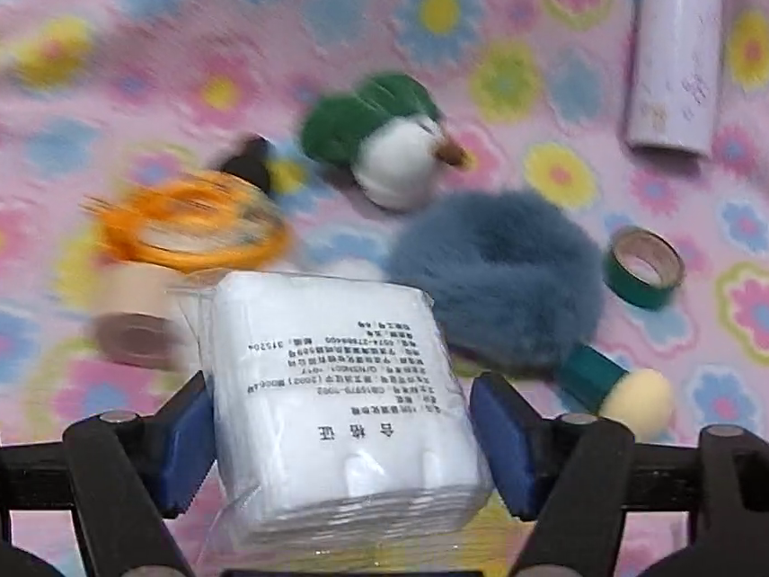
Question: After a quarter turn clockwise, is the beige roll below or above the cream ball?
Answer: Above

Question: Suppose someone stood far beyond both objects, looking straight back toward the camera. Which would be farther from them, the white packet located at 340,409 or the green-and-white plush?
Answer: The white packet

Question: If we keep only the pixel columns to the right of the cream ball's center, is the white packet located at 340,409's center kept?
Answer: No

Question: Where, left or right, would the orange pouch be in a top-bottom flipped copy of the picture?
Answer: Left

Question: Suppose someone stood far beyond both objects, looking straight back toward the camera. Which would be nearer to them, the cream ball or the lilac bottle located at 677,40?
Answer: The lilac bottle

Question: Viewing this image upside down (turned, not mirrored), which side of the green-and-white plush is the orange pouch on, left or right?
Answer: Right

